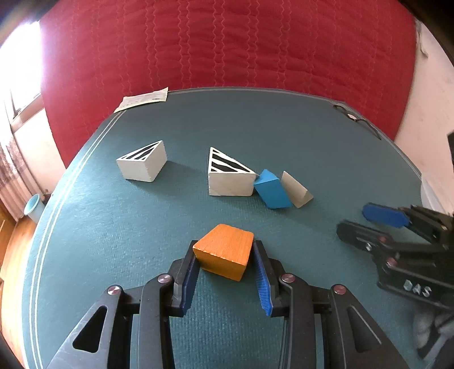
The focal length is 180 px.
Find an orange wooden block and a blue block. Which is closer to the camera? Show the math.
Orange wooden block: at (226, 249), depth ≈ 9.3 cm
Blue block: at (271, 190), depth ≈ 14.3 cm
Compare the depths: 9.3 < 14.3
Answer: orange wooden block
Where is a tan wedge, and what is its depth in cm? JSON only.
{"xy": [295, 190], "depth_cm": 15.5}
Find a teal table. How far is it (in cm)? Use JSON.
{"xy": [170, 215], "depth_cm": 15.4}
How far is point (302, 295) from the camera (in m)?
0.064
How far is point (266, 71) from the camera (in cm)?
43.1
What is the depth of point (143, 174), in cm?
17.4
